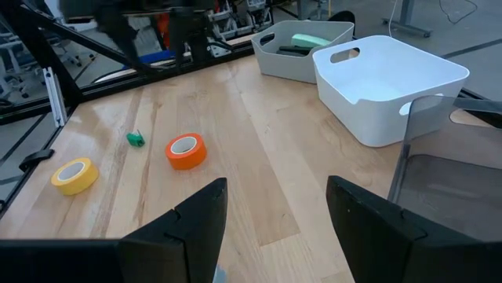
[request] How wide does the orange tape roll @ (185, 148) measure? Reply in plain English.
[reply] To fit around the orange tape roll @ (185, 148), the fingers should spread 5.8 centimetres.
[request] What's the range from the camera to the yellow roll @ (75, 176)? Reply in plain English.
[reply] The distance from the camera to the yellow roll @ (75, 176) is 39.0 centimetres.
[request] Camera-wise, the white bin @ (370, 85) or the orange tape roll @ (185, 148), which is closer? Reply in plain English.
[reply] Weighing the white bin @ (370, 85) against the orange tape roll @ (185, 148) for camera distance, the nearer is the orange tape roll.
